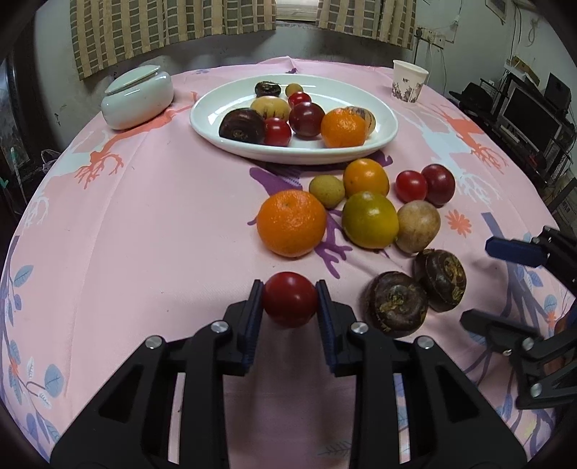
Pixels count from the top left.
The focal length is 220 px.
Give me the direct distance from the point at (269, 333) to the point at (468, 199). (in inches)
It's about 10.1 in.
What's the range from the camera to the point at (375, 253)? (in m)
I'd estimate 0.152 m.
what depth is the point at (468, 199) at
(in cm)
Maybe 19.7 cm.
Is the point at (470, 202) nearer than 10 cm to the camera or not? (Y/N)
N.
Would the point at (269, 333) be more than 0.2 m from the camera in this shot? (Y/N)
N.
